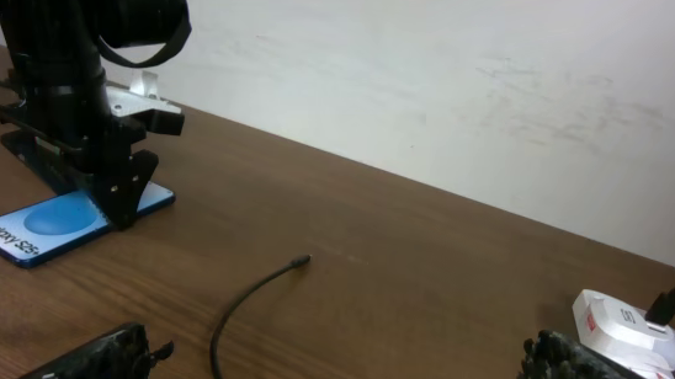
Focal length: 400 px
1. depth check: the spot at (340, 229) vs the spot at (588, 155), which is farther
The spot at (588, 155).
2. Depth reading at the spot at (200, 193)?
47.0 centimetres.
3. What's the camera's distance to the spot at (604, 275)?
49.2 centimetres.
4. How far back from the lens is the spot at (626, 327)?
31.6 centimetres.
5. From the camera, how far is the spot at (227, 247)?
39.4 centimetres.
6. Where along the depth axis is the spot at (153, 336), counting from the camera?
28.7 centimetres.
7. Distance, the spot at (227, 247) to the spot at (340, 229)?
13.3 centimetres.
